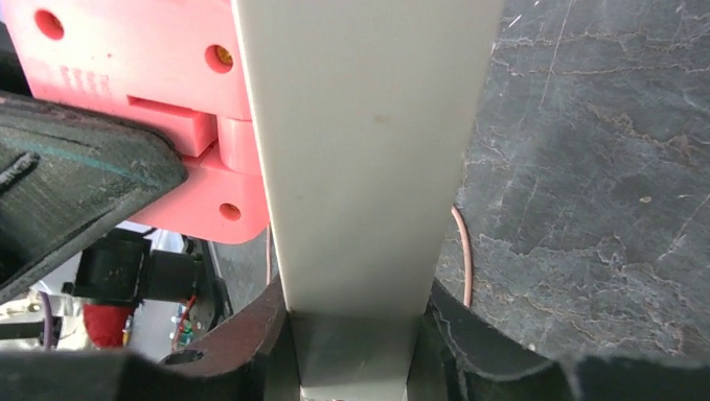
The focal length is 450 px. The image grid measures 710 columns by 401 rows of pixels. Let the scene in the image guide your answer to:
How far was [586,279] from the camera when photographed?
175 millimetres

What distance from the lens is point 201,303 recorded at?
0.543 metres

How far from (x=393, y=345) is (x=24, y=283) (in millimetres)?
104

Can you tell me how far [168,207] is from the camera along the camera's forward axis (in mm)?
114

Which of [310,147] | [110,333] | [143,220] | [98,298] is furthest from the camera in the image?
[110,333]

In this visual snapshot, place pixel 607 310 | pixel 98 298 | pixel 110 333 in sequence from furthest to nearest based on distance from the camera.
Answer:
1. pixel 110 333
2. pixel 98 298
3. pixel 607 310

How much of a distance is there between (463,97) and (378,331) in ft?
0.192

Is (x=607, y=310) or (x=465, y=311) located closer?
(x=465, y=311)

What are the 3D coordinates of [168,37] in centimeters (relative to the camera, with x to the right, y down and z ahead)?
(-3.7, -3.2, 9.1)

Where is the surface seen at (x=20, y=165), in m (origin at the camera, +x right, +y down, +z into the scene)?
(-0.080, -0.008, 0.108)

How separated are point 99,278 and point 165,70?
0.463 meters

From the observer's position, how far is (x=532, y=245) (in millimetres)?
198

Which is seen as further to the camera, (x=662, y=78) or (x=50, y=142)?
(x=662, y=78)

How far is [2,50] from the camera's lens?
0.119 metres

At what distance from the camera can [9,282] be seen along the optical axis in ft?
0.411

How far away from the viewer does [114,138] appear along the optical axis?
0.328ft

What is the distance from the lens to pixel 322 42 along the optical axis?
0.055 meters

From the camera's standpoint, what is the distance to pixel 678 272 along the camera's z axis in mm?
149

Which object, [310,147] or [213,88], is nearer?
[310,147]

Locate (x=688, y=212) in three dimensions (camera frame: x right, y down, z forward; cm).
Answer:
(11.4, 0.4, 15.1)

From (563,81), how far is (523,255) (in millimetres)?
81

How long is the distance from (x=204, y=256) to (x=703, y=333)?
20.84 inches
